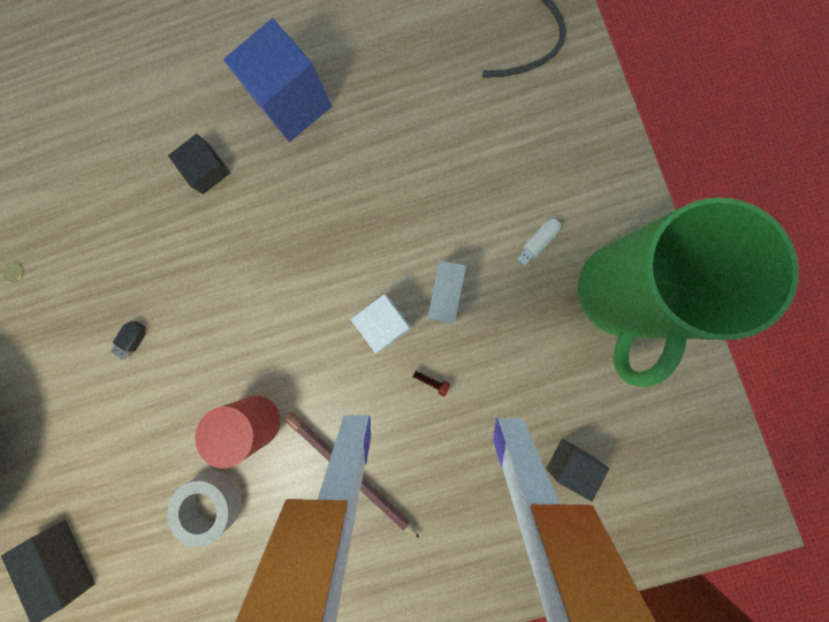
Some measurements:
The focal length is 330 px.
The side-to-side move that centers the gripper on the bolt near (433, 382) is 0.2 inches to the right.
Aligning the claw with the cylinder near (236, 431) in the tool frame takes 5.5 inches to the left and 2.1 inches down.
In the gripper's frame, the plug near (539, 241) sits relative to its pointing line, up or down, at 2.7 inches up.
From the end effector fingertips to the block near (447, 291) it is 4.6 inches.
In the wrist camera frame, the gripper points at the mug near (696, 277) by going up.
